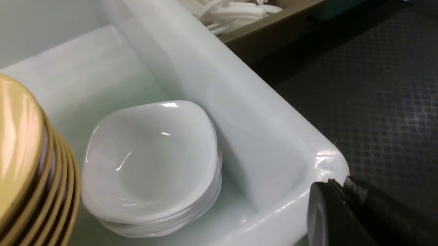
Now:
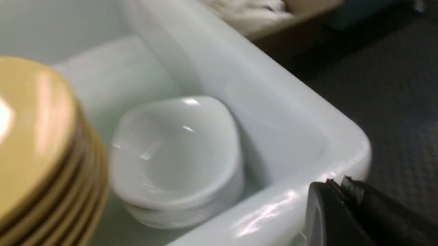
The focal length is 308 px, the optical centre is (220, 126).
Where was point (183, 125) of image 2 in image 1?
[160, 131]
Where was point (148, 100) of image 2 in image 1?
[126, 97]
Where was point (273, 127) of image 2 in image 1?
[250, 137]
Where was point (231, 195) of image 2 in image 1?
[210, 204]
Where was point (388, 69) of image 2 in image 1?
[371, 63]
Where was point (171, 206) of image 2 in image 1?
[147, 219]
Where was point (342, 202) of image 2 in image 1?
on the gripper
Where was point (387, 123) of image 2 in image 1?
[369, 120]
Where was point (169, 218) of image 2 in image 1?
[146, 231]
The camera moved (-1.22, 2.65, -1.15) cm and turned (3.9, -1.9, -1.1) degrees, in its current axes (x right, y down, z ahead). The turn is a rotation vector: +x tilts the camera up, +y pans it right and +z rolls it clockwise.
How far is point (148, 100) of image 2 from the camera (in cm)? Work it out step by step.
In image 1: (126, 97)
Lens distortion: small
Corrected for the turn = (126, 97) rotated by (-3.9, 1.9, 1.1) degrees = (138, 117)
Shift in y = 117 − 100 = 17 px
Pixels from centre = 117 − 126 = -9 px
Depth = (focal length × move down − pixels from centre × move ahead) / shift = (308 × 2.65 − (-9) × (-1.15)) / 17 = (816.2 − 10.35) / 17 = 805.85 / 17 = 47.4 cm
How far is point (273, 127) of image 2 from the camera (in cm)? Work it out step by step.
In image 1: (250, 137)
Lens distortion: small
Corrected for the turn = (250, 137) rotated by (-3.9, 1.9, 1.1) degrees = (260, 159)
Shift in y = 159 − 127 = 32 px
Pixels from centre = 159 − 126 = 33 px
Depth = (focal length × move down − pixels from centre × move ahead) / shift = (308 × 2.65 − 33 × (-1.15)) / 32 = (816.2 − (-37.95)) / 32 = 854.15 / 32 = 26.7 cm
